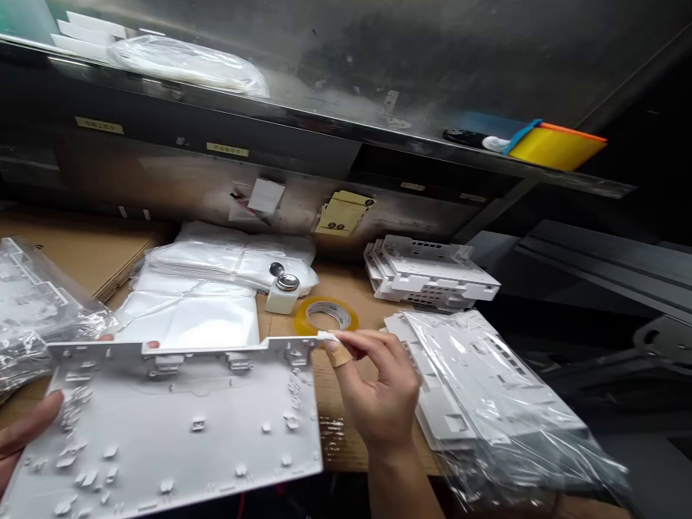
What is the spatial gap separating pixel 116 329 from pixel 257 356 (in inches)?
9.85

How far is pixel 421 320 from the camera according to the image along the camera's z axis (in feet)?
1.531

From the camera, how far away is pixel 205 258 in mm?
412

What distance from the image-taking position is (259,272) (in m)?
0.442

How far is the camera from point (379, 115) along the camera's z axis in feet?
1.415

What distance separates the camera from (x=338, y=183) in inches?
20.43

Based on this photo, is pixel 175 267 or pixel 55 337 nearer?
pixel 55 337

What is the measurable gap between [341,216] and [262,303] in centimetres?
31.7

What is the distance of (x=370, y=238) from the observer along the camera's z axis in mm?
689

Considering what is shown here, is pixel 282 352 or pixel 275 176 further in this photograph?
pixel 275 176

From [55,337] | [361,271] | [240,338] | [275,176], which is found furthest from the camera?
[361,271]

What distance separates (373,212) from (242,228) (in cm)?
32.2

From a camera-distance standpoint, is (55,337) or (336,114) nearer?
(55,337)

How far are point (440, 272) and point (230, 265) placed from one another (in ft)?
1.444

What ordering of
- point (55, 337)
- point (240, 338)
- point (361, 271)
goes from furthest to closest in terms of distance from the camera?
point (361, 271)
point (240, 338)
point (55, 337)

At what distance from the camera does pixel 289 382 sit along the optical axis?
0.788 ft

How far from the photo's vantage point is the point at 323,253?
0.649 metres

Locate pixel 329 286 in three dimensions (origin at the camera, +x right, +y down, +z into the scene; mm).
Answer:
(-41, 86, 586)

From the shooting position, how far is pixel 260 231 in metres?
0.604

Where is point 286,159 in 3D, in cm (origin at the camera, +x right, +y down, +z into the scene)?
(-14.4, -32.1, 56.4)

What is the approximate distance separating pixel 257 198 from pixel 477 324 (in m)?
0.547

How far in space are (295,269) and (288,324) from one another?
0.151 m

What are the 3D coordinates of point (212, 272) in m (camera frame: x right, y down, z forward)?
(-0.256, 0.033, 0.418)
